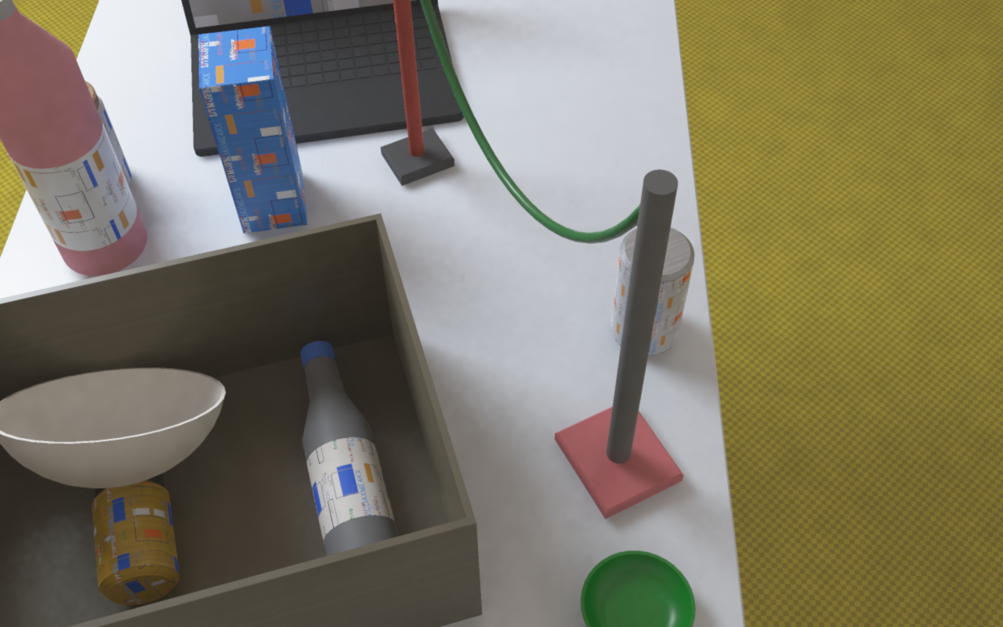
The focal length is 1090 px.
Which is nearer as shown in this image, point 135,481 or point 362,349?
point 135,481

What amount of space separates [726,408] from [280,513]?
1023mm

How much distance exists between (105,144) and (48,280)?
0.576 feet

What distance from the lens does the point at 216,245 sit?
3.712 feet

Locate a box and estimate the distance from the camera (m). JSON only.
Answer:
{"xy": [252, 128], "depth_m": 1.028}

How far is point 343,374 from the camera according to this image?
1.031m

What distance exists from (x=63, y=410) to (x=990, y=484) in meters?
1.392

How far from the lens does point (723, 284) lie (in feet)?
6.415

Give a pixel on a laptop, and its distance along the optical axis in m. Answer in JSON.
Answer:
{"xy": [331, 64], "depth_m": 1.278}

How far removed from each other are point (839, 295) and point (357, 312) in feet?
3.865

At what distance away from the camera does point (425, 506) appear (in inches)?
37.33

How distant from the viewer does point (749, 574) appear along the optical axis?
5.338ft

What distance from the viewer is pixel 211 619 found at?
0.755 meters

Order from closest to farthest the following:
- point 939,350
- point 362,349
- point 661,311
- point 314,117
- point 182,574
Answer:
point 182,574
point 661,311
point 362,349
point 314,117
point 939,350

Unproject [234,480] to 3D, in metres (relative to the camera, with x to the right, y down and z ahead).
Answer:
(-0.236, 0.148, 0.965)

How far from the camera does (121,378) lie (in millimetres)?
971

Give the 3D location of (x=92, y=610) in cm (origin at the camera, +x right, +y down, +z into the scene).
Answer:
(-33.5, 24.3, 89.5)

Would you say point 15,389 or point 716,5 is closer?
point 15,389

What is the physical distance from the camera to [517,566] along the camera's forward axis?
0.918m
